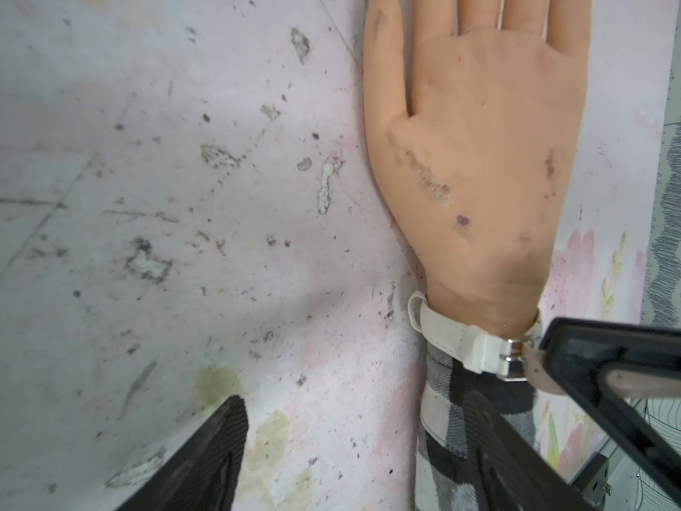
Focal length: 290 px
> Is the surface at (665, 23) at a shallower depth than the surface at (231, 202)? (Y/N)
N.
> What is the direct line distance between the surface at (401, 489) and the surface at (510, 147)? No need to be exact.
17 centimetres.
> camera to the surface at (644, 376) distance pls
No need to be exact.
7 centimetres.
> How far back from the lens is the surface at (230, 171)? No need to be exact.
10 centimetres.
